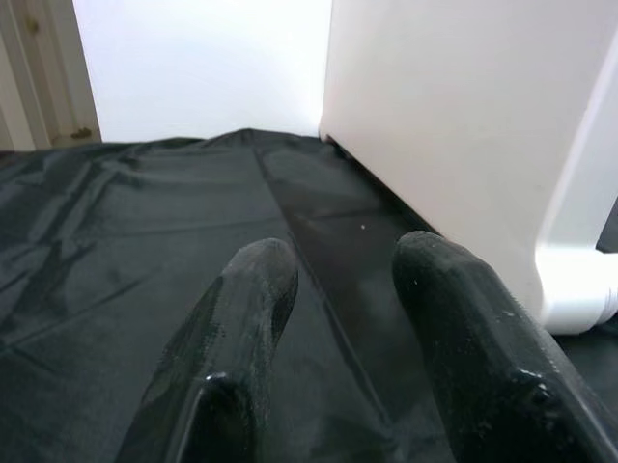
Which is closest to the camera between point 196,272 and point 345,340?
The nearer one is point 345,340.
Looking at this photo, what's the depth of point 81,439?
I'd say 171 millimetres.
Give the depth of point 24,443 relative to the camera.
It's roughly 170 millimetres from the lens.
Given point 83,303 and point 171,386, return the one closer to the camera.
The nearer one is point 171,386.
